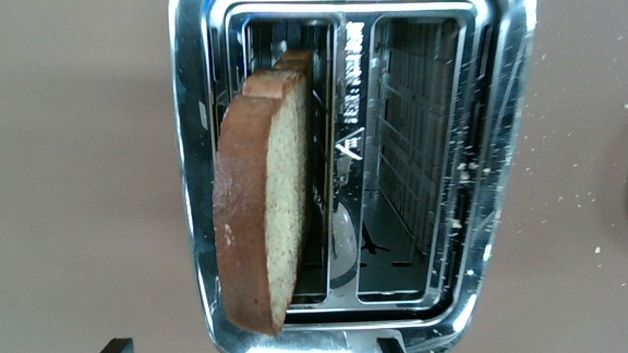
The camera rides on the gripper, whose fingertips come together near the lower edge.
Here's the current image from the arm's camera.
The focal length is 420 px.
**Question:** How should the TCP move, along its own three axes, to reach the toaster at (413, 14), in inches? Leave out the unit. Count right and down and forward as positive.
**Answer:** +2.5, -5.2, +0.6

